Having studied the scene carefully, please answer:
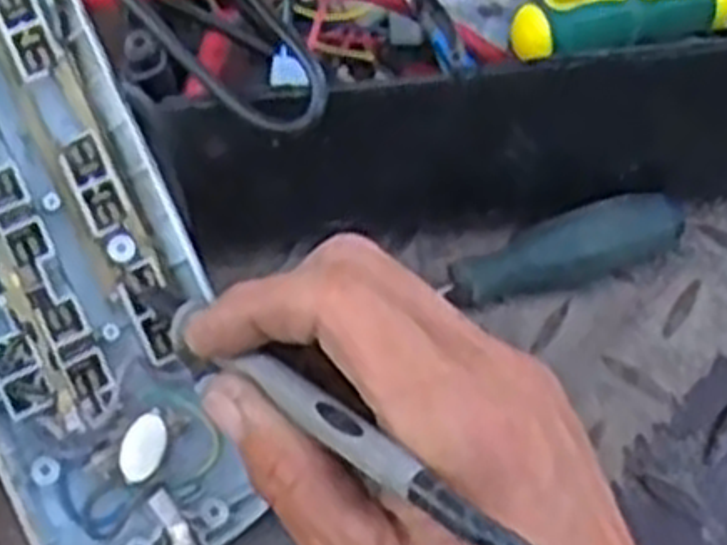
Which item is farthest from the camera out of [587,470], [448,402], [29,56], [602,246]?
[602,246]

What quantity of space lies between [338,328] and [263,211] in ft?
0.383

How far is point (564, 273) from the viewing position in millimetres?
417

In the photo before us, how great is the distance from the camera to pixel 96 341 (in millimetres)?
369

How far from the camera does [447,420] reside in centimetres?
29.6

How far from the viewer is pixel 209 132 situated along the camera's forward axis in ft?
1.221

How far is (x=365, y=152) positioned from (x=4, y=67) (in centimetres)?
11.2

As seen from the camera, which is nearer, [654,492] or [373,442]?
[373,442]

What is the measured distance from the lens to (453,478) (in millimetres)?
294

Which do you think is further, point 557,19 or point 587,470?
point 557,19

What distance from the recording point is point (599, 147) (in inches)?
15.78

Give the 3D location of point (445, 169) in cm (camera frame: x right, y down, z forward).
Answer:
(2.6, -3.3, 40.2)

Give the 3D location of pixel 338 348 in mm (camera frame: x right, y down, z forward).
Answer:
(-6, 18, 308)

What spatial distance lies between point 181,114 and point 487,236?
0.406ft

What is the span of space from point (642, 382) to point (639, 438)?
2.0cm

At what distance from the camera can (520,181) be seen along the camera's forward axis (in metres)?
0.412

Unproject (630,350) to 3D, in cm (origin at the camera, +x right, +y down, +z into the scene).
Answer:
(8.6, 2.5, 41.2)

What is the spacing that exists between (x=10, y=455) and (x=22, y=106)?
103 millimetres

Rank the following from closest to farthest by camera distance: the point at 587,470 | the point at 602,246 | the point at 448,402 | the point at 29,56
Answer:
1. the point at 448,402
2. the point at 587,470
3. the point at 29,56
4. the point at 602,246

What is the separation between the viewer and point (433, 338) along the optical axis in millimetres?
313

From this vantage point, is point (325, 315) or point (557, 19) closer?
point (325, 315)

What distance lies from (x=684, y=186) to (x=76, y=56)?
0.207 metres

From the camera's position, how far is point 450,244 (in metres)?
0.438
